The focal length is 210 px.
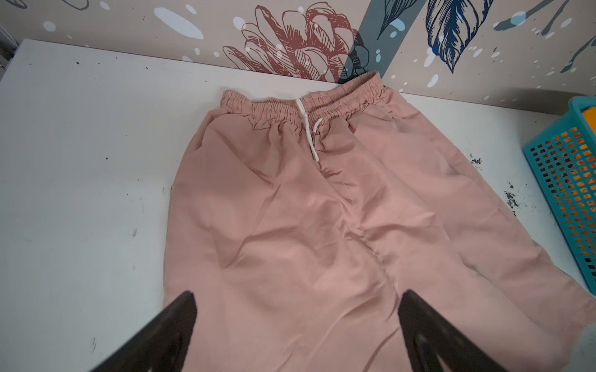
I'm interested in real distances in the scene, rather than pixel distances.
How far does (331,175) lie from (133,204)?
0.267m

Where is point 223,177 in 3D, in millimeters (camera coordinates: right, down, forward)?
(-99, -5, 284)

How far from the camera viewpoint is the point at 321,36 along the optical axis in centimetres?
34.8

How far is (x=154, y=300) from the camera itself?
0.237 m

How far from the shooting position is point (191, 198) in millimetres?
268

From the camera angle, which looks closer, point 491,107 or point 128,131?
point 128,131

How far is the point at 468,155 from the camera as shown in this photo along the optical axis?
1.360 ft

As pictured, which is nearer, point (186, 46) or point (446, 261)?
point (446, 261)

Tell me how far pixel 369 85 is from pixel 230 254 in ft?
1.151

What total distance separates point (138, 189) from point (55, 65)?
226 millimetres

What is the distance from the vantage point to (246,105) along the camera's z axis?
13.23 inches

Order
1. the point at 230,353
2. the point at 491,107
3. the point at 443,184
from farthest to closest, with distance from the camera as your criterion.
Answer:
the point at 491,107 → the point at 443,184 → the point at 230,353

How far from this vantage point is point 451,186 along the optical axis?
340 millimetres

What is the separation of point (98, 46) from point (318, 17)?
357 millimetres

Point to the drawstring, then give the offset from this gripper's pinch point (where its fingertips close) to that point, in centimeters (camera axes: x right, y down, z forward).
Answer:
(310,138), offset (2.3, -11.5, 24.3)

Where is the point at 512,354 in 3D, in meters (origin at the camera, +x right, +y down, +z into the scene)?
(0.277, 0.209, 0.269)

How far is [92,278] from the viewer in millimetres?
233

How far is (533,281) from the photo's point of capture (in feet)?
0.999
